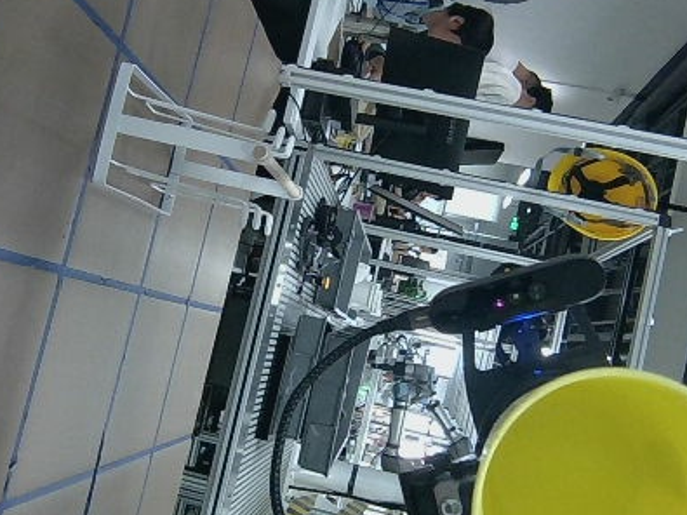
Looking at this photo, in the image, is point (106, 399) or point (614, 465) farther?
point (106, 399)

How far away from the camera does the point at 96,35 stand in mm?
768

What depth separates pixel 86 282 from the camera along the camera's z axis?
86.5cm

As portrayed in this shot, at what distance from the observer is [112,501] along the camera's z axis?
1102mm

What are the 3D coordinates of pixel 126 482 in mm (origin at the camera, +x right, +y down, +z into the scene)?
(-315, 326, 1148)

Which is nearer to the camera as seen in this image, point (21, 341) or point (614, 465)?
point (614, 465)

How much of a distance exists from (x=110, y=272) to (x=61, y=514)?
29.3 centimetres

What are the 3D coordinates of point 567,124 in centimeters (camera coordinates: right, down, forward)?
(41.9, -24.9, 153.6)

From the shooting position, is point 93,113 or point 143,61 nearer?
point 93,113

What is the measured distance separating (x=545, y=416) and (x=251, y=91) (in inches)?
45.96

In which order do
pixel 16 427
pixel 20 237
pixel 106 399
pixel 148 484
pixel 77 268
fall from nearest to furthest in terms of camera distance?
1. pixel 20 237
2. pixel 16 427
3. pixel 77 268
4. pixel 106 399
5. pixel 148 484

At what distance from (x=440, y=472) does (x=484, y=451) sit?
0.134ft

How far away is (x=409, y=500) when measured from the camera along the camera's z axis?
308mm

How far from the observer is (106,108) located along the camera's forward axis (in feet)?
2.71

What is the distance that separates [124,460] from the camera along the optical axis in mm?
1119

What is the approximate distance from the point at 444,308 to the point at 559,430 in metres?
0.14

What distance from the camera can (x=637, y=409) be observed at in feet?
0.89

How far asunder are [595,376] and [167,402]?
42.61 inches

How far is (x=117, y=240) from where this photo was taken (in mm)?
924

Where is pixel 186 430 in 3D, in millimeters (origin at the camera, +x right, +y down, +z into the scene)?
(-279, 309, 1420)

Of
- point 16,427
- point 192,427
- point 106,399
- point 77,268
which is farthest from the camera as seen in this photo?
point 192,427

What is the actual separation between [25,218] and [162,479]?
0.75 meters

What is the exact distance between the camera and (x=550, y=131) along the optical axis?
154.3 cm
